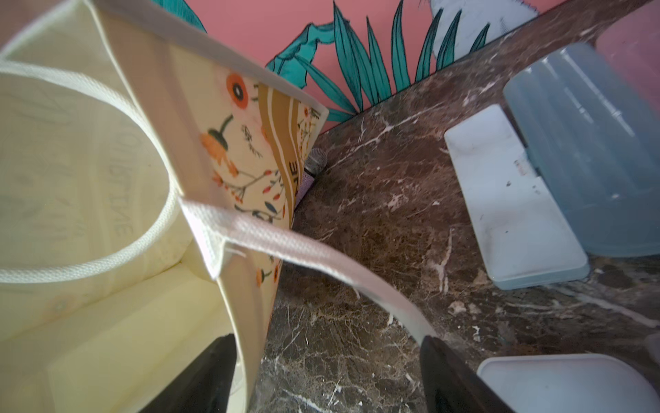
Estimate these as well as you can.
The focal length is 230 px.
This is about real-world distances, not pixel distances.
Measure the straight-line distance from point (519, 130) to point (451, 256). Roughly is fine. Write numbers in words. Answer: Six inches.
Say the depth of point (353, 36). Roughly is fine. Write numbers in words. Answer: Eighteen inches.
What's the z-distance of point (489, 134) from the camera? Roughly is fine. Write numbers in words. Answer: Eleven inches.
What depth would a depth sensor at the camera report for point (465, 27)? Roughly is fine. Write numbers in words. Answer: Fifteen inches.
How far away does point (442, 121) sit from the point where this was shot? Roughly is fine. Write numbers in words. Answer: Fourteen inches.
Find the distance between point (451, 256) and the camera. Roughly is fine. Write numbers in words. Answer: Ten inches.
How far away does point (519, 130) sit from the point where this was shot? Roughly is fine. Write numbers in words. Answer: Eleven inches.
